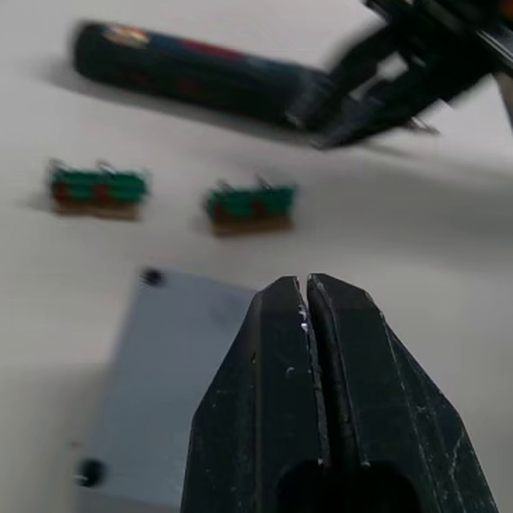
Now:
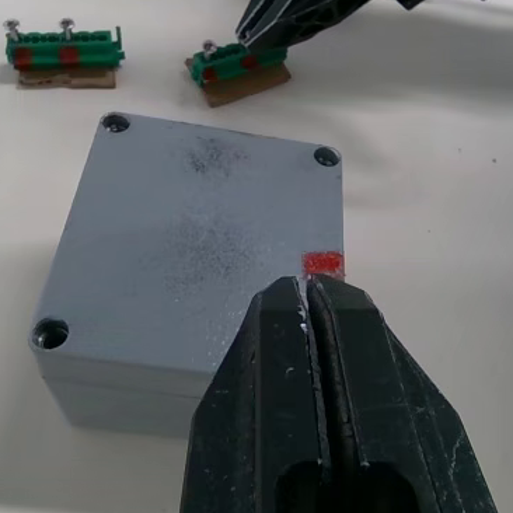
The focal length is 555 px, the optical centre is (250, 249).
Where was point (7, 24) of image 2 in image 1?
[51, 161]
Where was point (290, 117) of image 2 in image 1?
[293, 261]
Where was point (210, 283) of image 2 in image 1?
hidden
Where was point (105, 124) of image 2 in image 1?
[146, 279]
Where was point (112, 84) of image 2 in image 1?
[135, 217]
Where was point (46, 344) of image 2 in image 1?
[89, 482]
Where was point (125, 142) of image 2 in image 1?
[162, 297]
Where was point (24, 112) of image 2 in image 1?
[58, 240]
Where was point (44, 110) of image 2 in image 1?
[76, 238]
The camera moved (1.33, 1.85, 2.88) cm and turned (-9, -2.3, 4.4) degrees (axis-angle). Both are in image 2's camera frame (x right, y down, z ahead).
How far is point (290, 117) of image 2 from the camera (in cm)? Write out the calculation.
Match in image 1: (293, 261)
Lens distortion: small
Without the rotation = (293, 261) rotated by (9, 2.3, -4.4) degrees = (313, 169)
Parallax in y = 169 - 117 = 52 px
Pixels from centre = 169 - 249 = -80 px
Depth = (focal length × move down - pixels from centre × move ahead) / parallax = (555 × 1.85 - (-80) × 2.88) / 52 = (1026.75 - (-230.4)) / 52 = 1257.15 / 52 = 24.2 cm
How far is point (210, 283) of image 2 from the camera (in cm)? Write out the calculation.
Match in image 1: hidden, so can't triangulate
Estimated depth ≈ 13.0 cm
